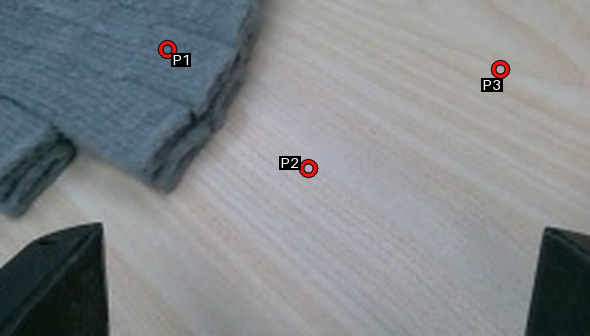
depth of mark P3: 17 centimetres
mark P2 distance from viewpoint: 16 centimetres
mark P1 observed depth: 17 centimetres
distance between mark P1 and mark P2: 6 centimetres
